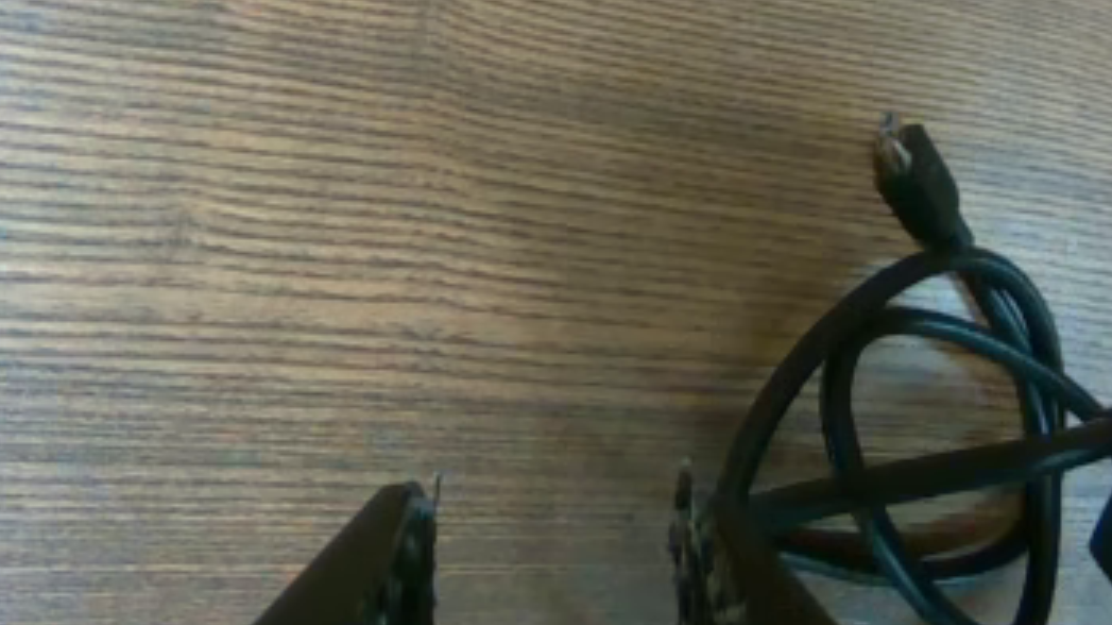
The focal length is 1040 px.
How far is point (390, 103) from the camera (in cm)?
18.2
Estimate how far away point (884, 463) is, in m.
0.212
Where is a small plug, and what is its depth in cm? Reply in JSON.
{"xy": [909, 173], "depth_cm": 21.8}
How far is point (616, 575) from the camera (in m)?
0.197
